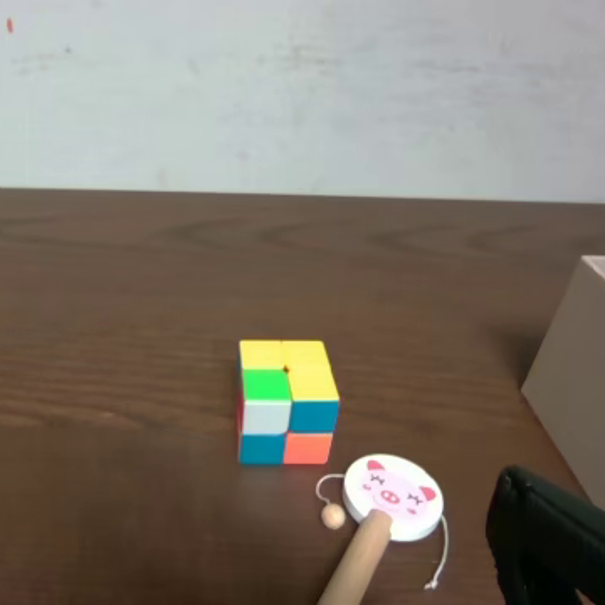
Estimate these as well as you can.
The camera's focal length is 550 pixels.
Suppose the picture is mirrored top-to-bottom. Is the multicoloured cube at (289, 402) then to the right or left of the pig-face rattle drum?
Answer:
left
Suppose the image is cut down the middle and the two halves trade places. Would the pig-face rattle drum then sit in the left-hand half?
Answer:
yes
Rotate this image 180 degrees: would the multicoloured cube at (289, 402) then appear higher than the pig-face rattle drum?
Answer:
no
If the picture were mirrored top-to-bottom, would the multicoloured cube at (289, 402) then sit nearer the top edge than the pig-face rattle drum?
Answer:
no
